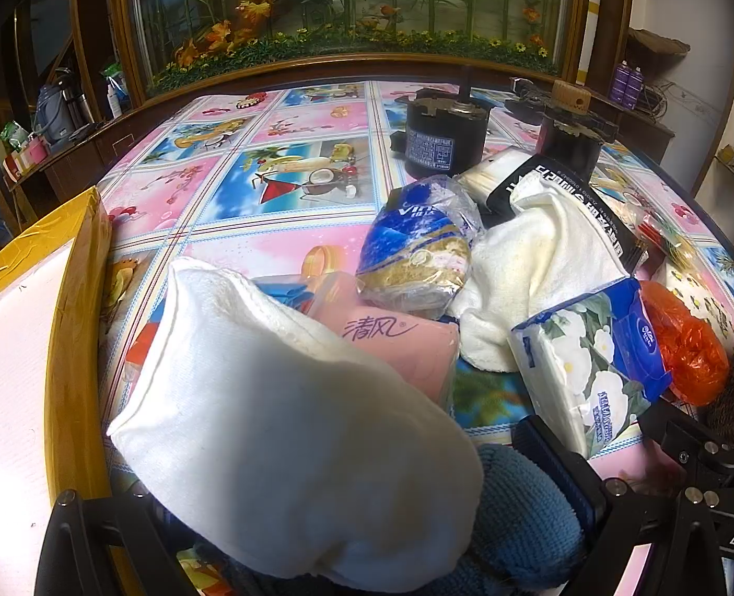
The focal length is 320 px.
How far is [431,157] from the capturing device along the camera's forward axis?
204 millimetres

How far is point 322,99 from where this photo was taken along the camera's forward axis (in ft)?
1.337

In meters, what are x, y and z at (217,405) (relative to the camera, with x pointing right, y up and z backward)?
(-0.035, -0.024, -0.065)

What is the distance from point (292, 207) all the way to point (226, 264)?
0.203 feet

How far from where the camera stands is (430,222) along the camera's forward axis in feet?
0.439

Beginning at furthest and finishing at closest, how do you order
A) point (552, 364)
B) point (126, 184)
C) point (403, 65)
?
point (403, 65), point (126, 184), point (552, 364)

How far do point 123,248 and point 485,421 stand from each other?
0.268 meters

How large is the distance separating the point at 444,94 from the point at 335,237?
14.2 cm

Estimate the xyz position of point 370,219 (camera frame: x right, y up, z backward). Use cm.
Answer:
(0.2, 4.8, -19.4)

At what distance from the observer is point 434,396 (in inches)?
3.76

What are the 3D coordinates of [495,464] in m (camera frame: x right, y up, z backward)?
(0.033, -0.042, -0.069)

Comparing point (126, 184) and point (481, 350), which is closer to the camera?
point (481, 350)

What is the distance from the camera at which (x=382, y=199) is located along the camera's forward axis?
0.209 m

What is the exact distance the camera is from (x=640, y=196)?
240 millimetres

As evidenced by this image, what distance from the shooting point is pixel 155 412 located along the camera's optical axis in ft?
0.220

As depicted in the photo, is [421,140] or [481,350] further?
[421,140]

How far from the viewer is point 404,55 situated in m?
0.925

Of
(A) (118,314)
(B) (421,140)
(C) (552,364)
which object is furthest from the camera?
(B) (421,140)

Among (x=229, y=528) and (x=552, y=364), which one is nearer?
(x=229, y=528)

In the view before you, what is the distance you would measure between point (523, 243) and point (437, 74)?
1.200 m

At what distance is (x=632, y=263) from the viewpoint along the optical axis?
13.6 centimetres

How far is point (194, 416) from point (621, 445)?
159 mm

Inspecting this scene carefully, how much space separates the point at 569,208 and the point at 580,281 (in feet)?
0.114
